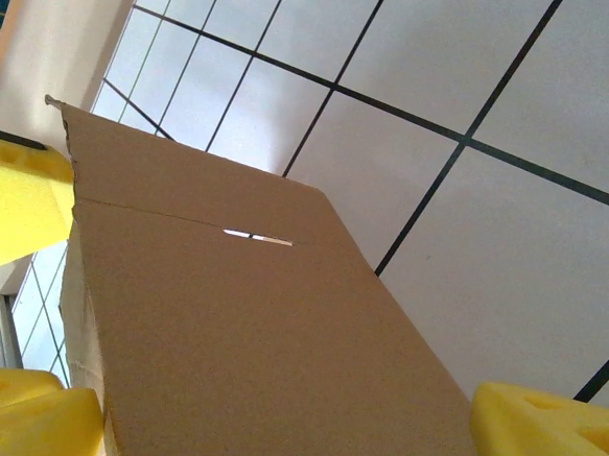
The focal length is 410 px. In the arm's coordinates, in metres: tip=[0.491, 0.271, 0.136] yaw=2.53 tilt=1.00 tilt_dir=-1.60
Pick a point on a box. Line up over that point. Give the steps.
Box: at (264, 370)
Where the gripper would land: (444, 395)
Offset right in the picture ≈ -0.021 m
Offset up in the picture ≈ 0.009 m
Picture right, in the arm's axes = (cos(yaw), sin(yaw)) = (cos(2.53), sin(2.53)) = (-0.819, 0.574)
Picture up, in the arm's axes = (-sin(yaw), cos(yaw)) = (-0.574, -0.819)
Move = offset right × picture right + offset up × picture up = -0.021 × (-0.819, 0.574) + 0.009 × (-0.574, -0.819) = (0.012, -0.019) m
Goal = tip + move = (0.491, 0.271) + (0.012, -0.019) = (0.503, 0.252) m
Distance to move = √(0.012² + (-0.019)²) = 0.022 m
Lined up to begin with (within 0.02 m)? 0.022 ≥ 0.02, so no
